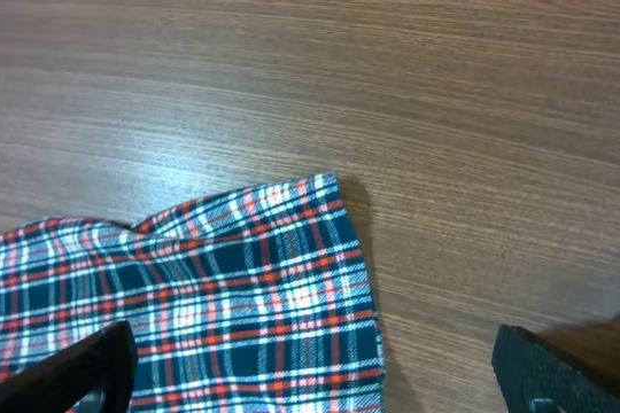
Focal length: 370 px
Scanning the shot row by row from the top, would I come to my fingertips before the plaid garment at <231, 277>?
No.

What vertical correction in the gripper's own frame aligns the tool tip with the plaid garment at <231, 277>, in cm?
8 centimetres down.

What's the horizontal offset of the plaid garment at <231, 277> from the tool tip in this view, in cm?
6 centimetres left.

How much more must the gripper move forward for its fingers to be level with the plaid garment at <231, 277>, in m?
About 0.14 metres.

